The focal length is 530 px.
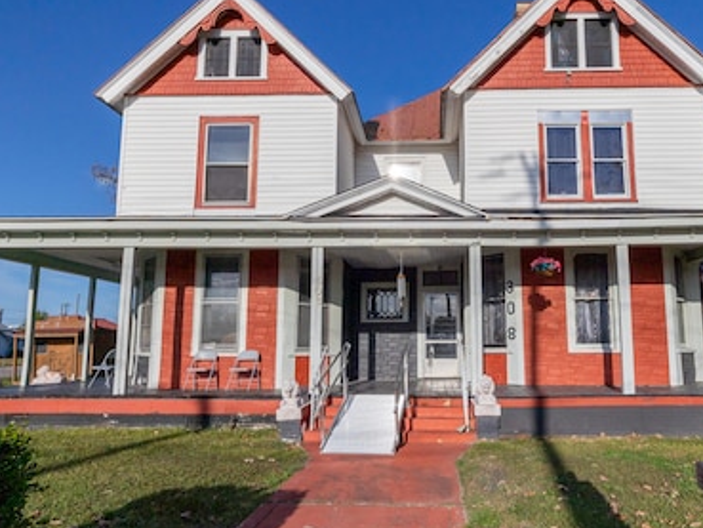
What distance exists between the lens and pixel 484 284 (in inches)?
433

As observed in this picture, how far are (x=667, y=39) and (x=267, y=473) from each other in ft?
38.6

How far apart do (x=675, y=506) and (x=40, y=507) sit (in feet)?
21.8

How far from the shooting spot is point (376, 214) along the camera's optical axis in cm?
989

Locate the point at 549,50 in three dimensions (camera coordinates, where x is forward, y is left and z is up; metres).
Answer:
(11.52, -4.54, 4.87)

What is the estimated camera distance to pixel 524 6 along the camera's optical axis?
43.3 ft

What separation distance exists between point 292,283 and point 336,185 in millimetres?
2393

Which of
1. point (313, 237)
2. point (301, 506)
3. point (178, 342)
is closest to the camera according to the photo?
point (301, 506)

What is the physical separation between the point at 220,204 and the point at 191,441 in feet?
17.1

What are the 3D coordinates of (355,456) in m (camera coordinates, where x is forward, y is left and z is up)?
(7.97, -0.10, -2.91)

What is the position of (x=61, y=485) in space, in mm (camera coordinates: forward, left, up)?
(6802, 3400, -2650)

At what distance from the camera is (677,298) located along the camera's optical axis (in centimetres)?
1037

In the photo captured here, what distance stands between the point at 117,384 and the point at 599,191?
10.5 metres

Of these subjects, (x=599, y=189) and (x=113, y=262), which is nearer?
(x=599, y=189)

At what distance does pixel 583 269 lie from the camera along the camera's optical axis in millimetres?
10547

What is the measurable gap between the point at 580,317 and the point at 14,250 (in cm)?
1170

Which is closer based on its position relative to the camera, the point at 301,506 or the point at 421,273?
the point at 301,506

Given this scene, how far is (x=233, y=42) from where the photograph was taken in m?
12.7

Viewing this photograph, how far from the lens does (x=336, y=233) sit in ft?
32.5

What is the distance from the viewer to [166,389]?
37.7 ft

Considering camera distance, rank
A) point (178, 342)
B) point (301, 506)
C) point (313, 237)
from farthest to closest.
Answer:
point (178, 342), point (313, 237), point (301, 506)

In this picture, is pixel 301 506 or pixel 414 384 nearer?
pixel 301 506

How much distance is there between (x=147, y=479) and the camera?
6899 mm
